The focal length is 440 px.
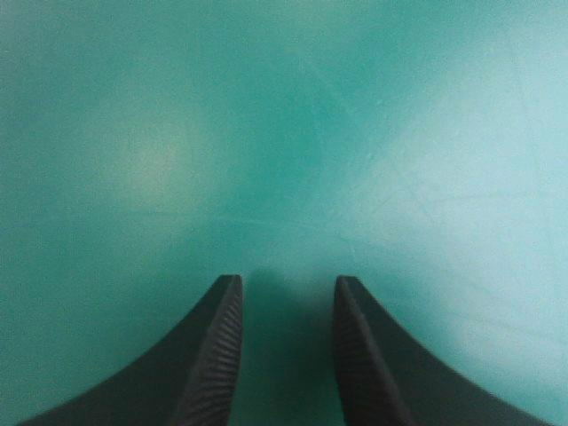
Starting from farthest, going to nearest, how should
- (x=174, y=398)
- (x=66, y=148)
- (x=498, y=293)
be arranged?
(x=66, y=148) > (x=498, y=293) > (x=174, y=398)

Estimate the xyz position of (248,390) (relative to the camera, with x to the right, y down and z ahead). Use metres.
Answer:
(-0.010, 0.055, 0.123)

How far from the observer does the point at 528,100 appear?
12.1 centimetres

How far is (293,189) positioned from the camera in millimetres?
129

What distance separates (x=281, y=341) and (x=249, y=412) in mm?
21

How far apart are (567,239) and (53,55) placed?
0.561 feet

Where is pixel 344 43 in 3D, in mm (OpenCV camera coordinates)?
(19, -46, 136)

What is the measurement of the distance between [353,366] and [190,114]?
89 mm

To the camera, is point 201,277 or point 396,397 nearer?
point 396,397

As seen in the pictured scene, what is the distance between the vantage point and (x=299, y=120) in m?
0.13

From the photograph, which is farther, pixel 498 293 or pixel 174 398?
pixel 498 293

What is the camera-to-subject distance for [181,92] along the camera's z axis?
0.14 meters

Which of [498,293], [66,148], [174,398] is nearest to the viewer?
[174,398]

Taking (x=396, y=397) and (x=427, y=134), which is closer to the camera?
(x=396, y=397)

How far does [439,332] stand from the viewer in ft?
0.38

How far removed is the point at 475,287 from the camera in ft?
0.38

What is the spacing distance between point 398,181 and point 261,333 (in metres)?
0.06

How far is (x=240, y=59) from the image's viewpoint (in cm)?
14.2

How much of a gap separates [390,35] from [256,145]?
0.05 meters

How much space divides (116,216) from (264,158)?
1.99 inches

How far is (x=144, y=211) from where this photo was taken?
0.451 feet

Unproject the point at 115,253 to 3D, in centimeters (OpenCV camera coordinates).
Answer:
(-5.2, 1.9, 13.8)

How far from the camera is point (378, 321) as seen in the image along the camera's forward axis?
9.3cm
